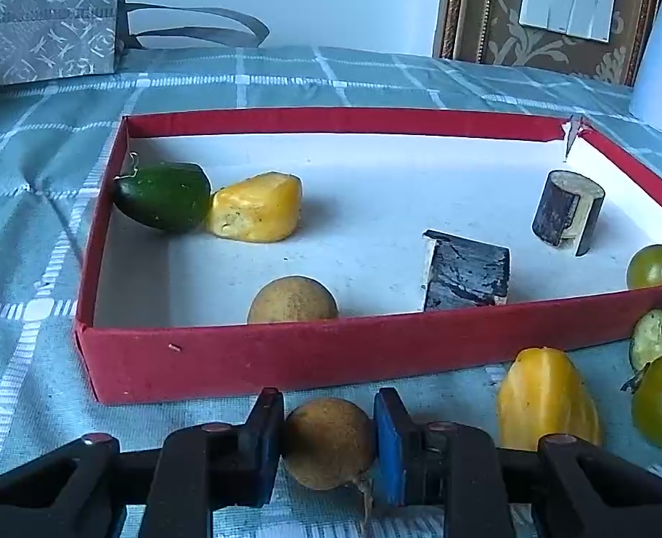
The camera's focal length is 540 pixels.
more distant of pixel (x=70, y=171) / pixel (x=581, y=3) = pixel (x=581, y=3)
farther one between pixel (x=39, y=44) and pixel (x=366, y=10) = pixel (x=366, y=10)
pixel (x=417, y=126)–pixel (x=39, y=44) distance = 359 millimetres
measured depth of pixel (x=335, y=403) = 136 millimetres
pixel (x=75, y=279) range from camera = 220 millimetres
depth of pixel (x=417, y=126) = 346 millimetres
